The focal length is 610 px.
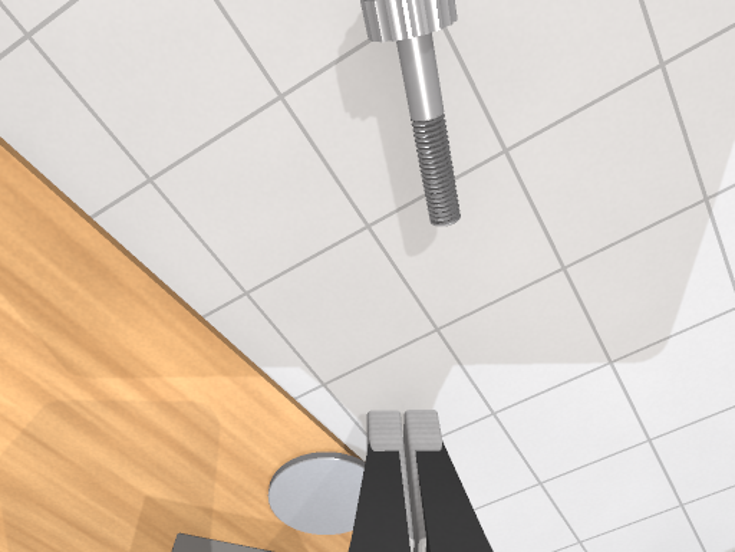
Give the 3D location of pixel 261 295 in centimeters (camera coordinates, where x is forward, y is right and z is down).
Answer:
(10.9, -1.9, 0.3)

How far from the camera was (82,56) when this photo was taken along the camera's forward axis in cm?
8.7

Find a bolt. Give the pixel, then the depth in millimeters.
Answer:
(421,91), 82 millimeters

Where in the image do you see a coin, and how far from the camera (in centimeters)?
(317, 492), 13.1 centimeters

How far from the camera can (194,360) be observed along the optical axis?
0.114 meters

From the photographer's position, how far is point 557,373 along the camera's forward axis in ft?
0.394

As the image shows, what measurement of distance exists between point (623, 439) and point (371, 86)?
0.092 meters

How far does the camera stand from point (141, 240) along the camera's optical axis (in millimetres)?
102

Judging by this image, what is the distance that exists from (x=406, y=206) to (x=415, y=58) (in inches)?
1.05

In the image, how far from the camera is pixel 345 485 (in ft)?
0.426

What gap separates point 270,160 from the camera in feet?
0.313

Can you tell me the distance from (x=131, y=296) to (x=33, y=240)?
0.018 metres

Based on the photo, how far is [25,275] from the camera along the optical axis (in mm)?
103

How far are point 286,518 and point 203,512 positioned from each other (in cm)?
1.9

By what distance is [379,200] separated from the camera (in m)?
0.100

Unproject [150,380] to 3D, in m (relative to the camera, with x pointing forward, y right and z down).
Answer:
(0.116, -0.041, 0.020)
